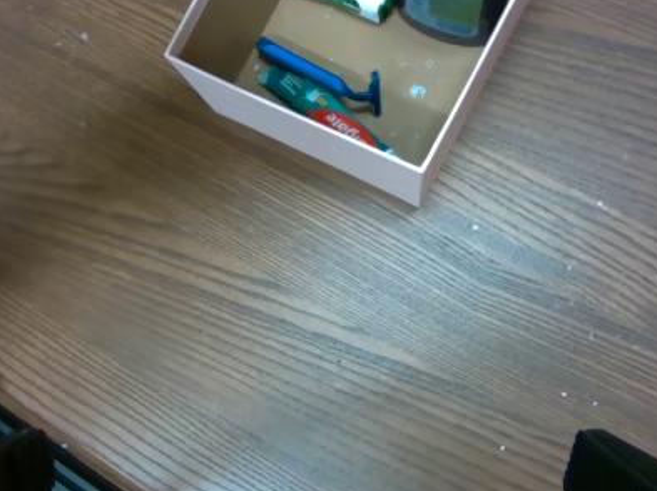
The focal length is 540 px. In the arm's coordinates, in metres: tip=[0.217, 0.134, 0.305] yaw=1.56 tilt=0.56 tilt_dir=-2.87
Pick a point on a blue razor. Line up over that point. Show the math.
Blue razor: at (275, 54)
Spot straight below the gripper: (374, 352)
Offset right in the image ≈ -0.077 m
Offset up in the image ≈ 0.231 m
Image right, in the arm's axes = (cos(yaw), sin(yaw)) = (cos(1.56), sin(1.56)) = (0.011, 1.000)
Image up, in the arm's axes = (-sin(yaw), cos(yaw)) = (-1.000, 0.011)
Move = offset right · image right + offset up · image up = -0.077 · (0.011, 1.000) + 0.231 · (-1.000, 0.011) = (-0.232, -0.074) m
Target = tip + move = (0.217, 0.134) + (-0.232, -0.074) = (-0.015, 0.060) m
Length of the move = √((-0.232)² + (-0.074)²) = 0.244 m
Already lined up (within 0.02 m)? 0.244 ≥ 0.02, so no
